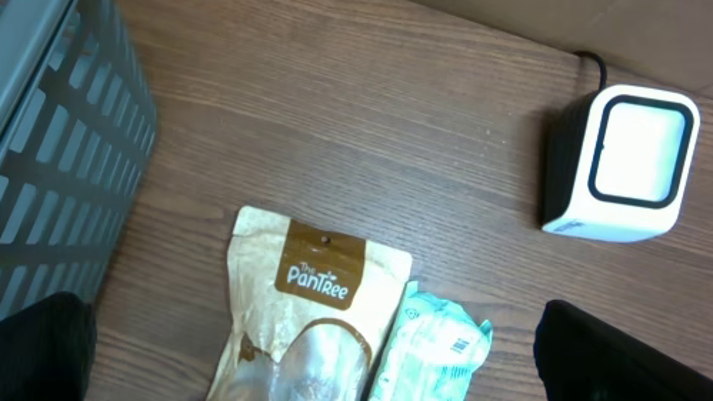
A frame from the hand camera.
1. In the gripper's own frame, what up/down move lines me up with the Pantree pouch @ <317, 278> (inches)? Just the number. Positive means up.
-7
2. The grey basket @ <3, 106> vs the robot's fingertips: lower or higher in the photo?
higher
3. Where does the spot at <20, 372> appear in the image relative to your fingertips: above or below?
below
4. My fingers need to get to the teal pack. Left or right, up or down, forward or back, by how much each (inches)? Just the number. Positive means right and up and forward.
(4, -9, 8)
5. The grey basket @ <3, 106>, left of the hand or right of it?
left
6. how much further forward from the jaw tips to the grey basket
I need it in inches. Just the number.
3
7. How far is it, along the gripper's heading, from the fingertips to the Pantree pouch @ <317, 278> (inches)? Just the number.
9
